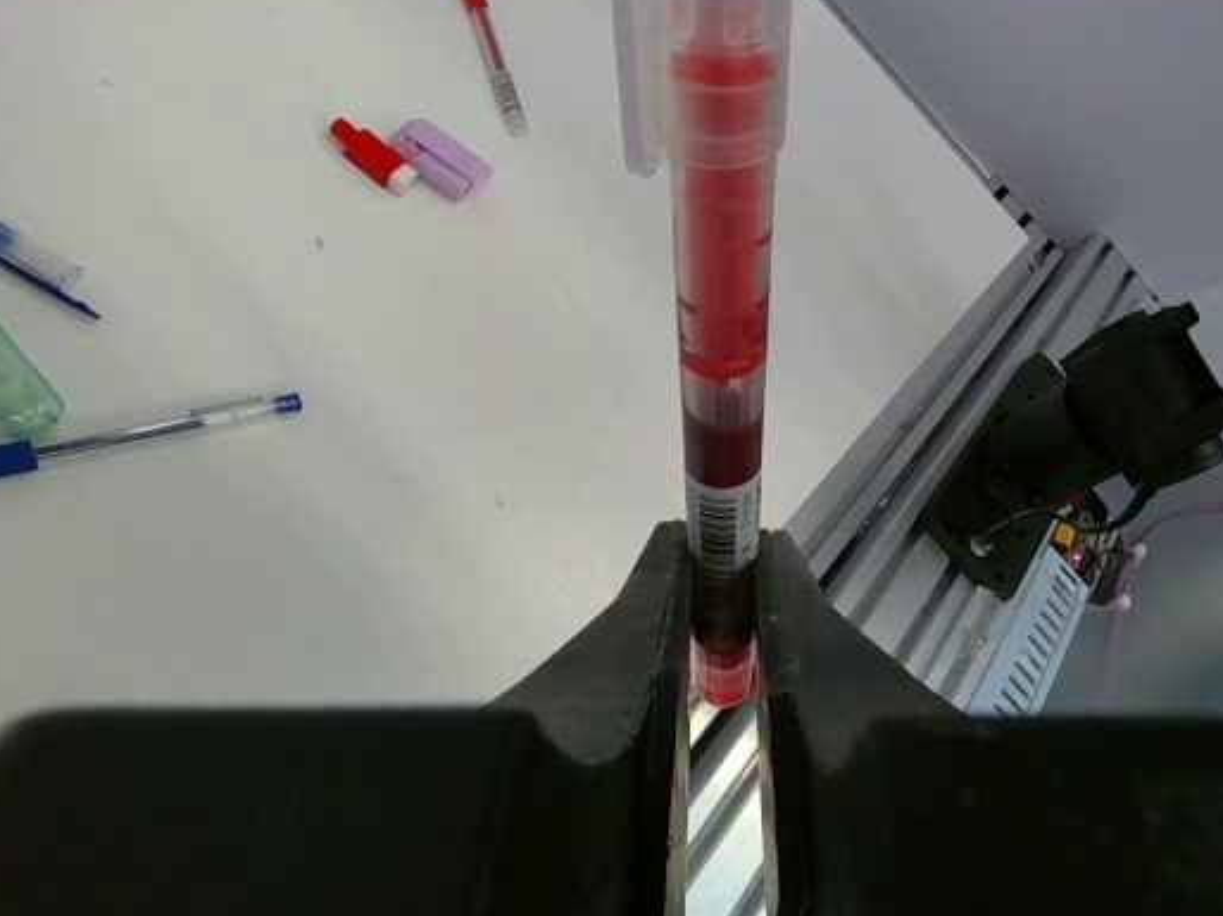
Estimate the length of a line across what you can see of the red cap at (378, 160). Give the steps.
True size: about 4.2 cm
Endpoints: (332, 124), (408, 184)
Apparent size = sqrt((408 - 332)^2 + (184 - 124)^2) = 97 px
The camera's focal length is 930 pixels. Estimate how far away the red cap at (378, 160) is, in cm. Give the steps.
Distance = focal length * true size / apparent size = 930 * 4.2 / 97 = 40.3 cm
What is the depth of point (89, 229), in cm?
34.0
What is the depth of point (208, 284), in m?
0.36
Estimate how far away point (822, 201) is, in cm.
59.6
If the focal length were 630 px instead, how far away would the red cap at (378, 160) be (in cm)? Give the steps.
Distance = focal length * true size / apparent size = 630 * 4.2 / 97 = 27.3 cm
